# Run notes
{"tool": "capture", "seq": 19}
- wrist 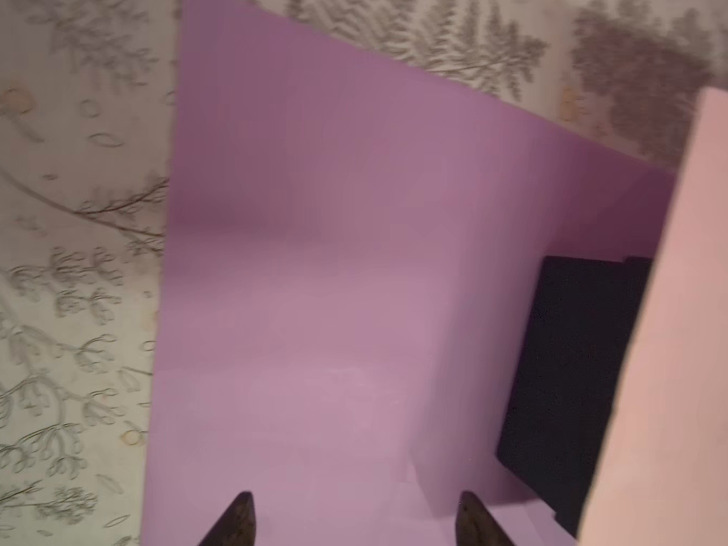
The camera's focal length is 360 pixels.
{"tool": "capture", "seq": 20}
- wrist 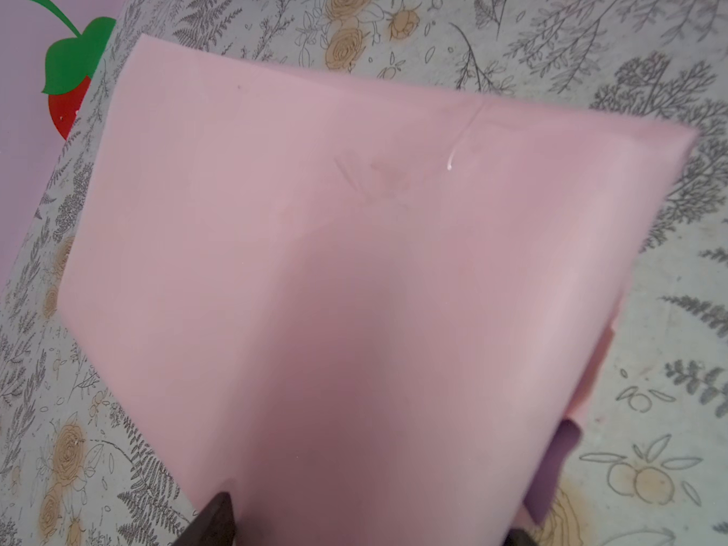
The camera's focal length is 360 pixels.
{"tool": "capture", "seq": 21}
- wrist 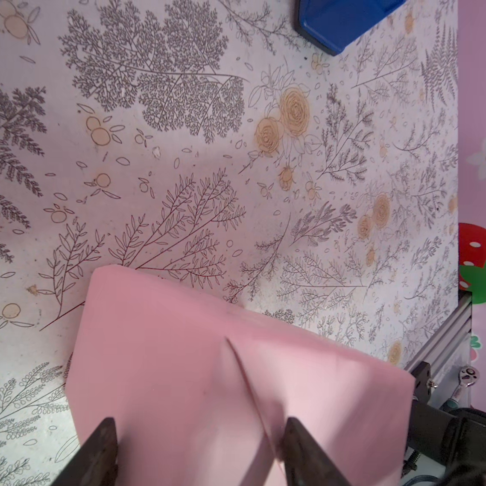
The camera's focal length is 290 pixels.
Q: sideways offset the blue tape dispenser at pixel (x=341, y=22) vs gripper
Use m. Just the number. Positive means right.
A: +0.121
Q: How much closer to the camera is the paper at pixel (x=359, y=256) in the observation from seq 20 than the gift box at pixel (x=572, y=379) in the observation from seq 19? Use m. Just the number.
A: 0.105
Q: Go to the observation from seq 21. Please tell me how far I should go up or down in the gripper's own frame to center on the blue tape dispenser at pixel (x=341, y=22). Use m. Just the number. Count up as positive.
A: +0.152
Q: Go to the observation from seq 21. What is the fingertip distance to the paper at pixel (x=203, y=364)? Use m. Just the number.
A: 0.030
